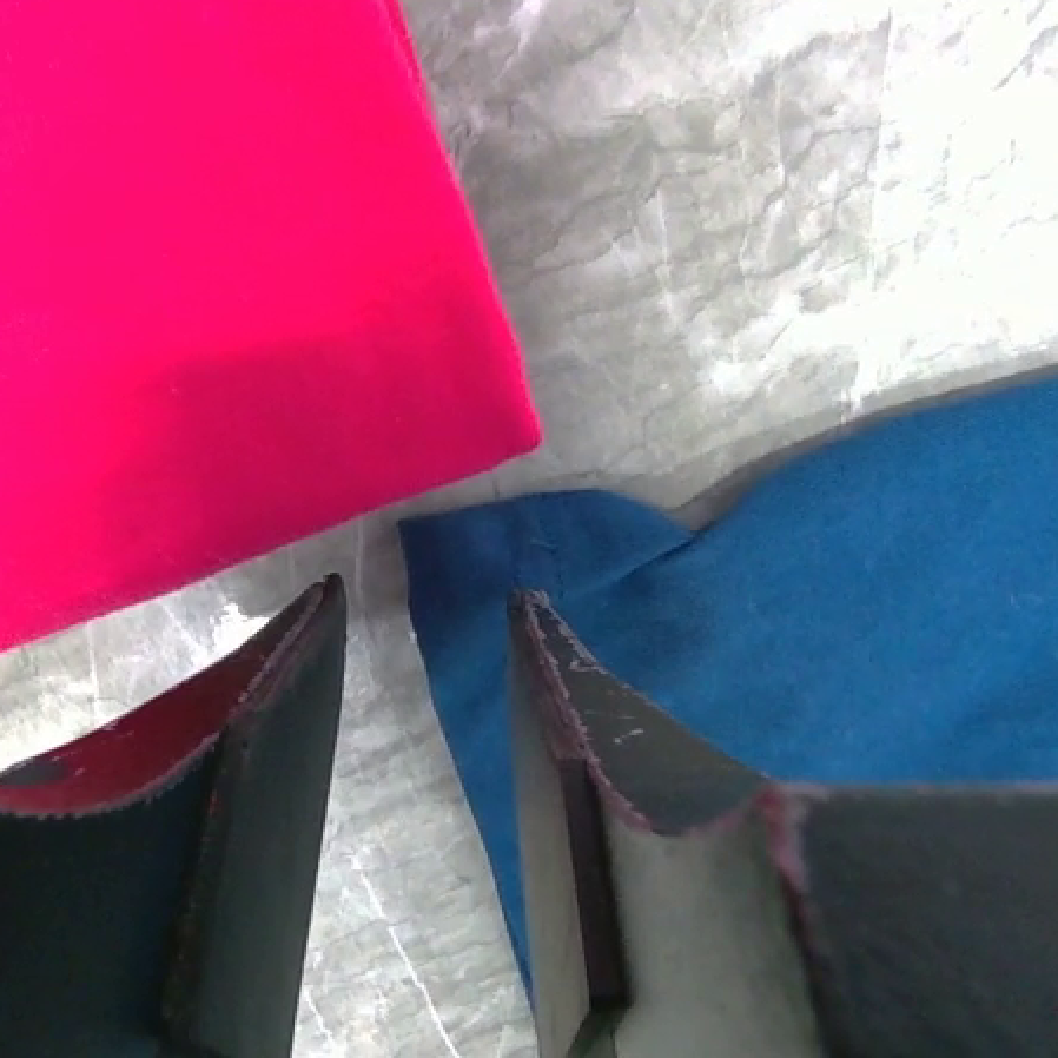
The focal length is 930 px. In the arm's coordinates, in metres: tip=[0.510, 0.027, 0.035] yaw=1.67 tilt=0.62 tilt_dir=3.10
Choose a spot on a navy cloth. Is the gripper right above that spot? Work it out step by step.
Navy cloth: at (969, 592)
Where the gripper would land: (419, 571)
Offset right in the image ≈ 0.106 m
Offset up in the image ≈ -0.007 m
Image right, in the arm's axes = (cos(yaw), sin(yaw)) = (cos(1.67), sin(1.67)) = (-0.099, 0.995)
Image up, in the arm's axes = (-sin(yaw), cos(yaw)) = (-0.995, -0.099)
Move = offset right × image right + offset up × image up = 0.106 × (-0.099, 0.995) + (-0.007) × (-0.995, -0.099) = (-0.004, 0.106) m
New position = tip + move = (0.510, 0.027) + (-0.004, 0.106) = (0.506, 0.133) m
Distance to move = √((-0.004)² + 0.106²) = 0.106 m
Lined up (within 0.02 m)? 0.106 ≥ 0.02, so no
